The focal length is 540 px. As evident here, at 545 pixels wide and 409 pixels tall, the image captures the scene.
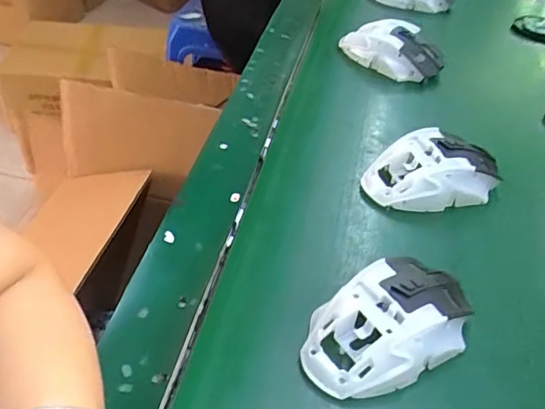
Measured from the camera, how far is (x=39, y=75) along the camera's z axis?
1.54 m

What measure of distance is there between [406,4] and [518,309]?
0.47 metres

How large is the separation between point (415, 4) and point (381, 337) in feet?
1.75

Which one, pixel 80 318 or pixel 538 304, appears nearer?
pixel 80 318

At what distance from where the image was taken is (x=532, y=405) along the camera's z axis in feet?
1.01

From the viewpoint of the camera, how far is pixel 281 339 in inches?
13.20

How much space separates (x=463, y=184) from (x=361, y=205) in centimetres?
7.9

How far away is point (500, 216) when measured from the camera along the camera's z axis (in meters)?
0.43

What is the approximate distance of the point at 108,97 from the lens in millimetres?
832

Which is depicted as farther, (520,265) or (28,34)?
(28,34)

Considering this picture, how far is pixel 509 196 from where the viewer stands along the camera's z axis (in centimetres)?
46.4

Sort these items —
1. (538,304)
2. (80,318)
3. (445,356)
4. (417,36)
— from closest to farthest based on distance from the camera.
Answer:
1. (80,318)
2. (445,356)
3. (538,304)
4. (417,36)

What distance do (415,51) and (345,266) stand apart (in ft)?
0.95

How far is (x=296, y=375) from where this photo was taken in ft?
1.03

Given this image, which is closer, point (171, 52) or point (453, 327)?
point (453, 327)

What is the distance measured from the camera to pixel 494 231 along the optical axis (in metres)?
0.41

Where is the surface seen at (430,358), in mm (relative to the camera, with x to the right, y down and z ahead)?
(91, 89, 308)

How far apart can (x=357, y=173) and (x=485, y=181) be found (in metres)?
0.10

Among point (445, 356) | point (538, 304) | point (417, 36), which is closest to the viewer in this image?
point (445, 356)

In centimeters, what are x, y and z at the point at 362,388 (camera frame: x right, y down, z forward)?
(4.9, 10.1, 29.4)

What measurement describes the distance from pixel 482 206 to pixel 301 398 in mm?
222

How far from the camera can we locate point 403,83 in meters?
0.56

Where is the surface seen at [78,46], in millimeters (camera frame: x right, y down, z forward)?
(-534, -434, 1478)
